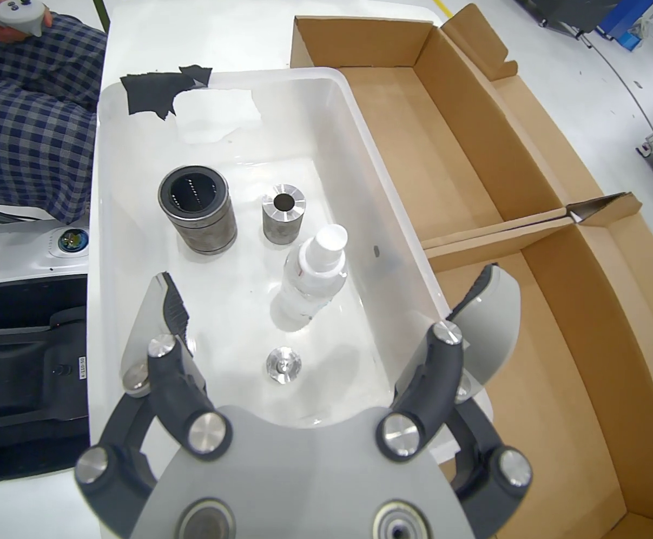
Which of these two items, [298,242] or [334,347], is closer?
[334,347]

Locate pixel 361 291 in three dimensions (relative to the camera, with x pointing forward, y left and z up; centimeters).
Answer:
(25.8, -3.2, -2.1)

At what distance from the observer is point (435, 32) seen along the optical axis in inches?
13.30

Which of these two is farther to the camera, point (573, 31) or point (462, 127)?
point (573, 31)

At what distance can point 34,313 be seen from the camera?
0.446 m

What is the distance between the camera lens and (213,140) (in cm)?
24.2

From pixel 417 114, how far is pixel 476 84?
79 millimetres

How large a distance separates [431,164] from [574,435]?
33.7cm

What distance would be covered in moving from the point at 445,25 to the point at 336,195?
32.1 cm

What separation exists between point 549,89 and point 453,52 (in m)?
2.138

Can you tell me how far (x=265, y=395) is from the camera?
0.217 m

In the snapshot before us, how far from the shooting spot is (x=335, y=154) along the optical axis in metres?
0.250

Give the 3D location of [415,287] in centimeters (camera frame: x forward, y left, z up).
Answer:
(18.0, -6.0, -1.2)

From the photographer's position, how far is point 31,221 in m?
0.410

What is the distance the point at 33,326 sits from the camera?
0.465m

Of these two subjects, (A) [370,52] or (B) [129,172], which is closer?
(B) [129,172]

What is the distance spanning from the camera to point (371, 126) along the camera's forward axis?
0.331 meters

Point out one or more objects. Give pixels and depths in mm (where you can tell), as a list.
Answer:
- linear bearing [197, 210]
- small metal disc [282, 363]: 226 mm
